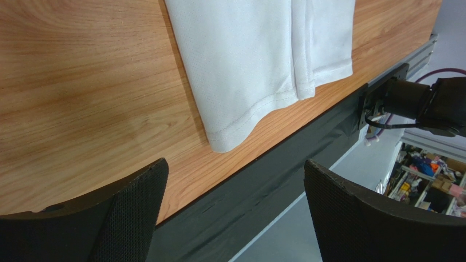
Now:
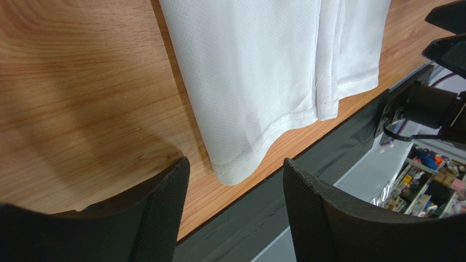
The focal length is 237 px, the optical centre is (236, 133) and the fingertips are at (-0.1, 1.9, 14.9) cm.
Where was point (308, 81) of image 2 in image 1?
[287, 65]
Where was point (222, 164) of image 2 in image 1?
[215, 131]
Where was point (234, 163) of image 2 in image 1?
[226, 131]
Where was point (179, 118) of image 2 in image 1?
[178, 89]
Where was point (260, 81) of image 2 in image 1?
[245, 63]
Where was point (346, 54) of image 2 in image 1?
[320, 45]
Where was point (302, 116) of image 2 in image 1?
[284, 96]
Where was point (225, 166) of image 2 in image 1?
[218, 133]
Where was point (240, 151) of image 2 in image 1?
[230, 121]
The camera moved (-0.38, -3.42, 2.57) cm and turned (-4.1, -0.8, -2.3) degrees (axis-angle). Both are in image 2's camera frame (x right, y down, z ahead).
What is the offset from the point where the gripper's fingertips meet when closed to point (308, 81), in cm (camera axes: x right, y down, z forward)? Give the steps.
In image 1: (287, 65)
Lens distortion: small
Without the rotation = (287, 65) rotated by (4.1, 0.8, 2.3) degrees = (295, 48)
Disparity in y = 48 − 81 = -33 px
Pixels from centre = 48 − 133 = -85 px
Depth = (focal length × move down − pixels from centre × move ahead) ÷ disparity = (237 × (-3.42) − (-85) × 2.57) ÷ (-33) = (-810.54 − (-218.45)) ÷ (-33) = -592.09 ÷ (-33) = 17.9 cm
Right of the camera = (x − centre x) × depth ÷ focal length = (308 − 236) × 17.9 ÷ 237 = 5.4 cm
Down from the camera = (y − centre y) × depth ÷ focal length = (81 − 133) × 17.9 ÷ 237 = -3.9 cm
From the fingertips = (right, down, depth) − fingertips = (5.4, -3.9, 17.9) − (-0.1, 1.9, 14.9) = (5.5, -5.8, 3.0) cm
Between the fingers? no
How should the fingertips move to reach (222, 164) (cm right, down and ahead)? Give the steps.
In image 1: (215, 131)
Lens distortion: small
Without the rotation = (215, 131) rotated by (4.1, 0.8, 2.3) degrees = (219, 113)
Disparity in y = 113 − 164 = -51 px
Pixels from centre = 113 − 133 = -20 px
Depth = (focal length × move down − pixels from centre × move ahead) ÷ disparity = (237 × (-3.42) − (-20) × 2.57) ÷ (-51) = (-810.54 − (-51.4)) ÷ (-51) = -759.14 ÷ (-51) = 14.9 cm
Right of the camera = (x − centre x) × depth ÷ focal length = (222 − 236) × 14.9 ÷ 237 = -0.9 cm
Down from the camera = (y − centre y) × depth ÷ focal length = (164 − 133) × 14.9 ÷ 237 = 1.9 cm
From the fingertips = (right, down, depth) − fingertips = (-0.9, 1.9, 14.9) − (-0.1, 1.9, 14.9) = (-0.8, 0.0, 0.0) cm
Between the fingers? yes
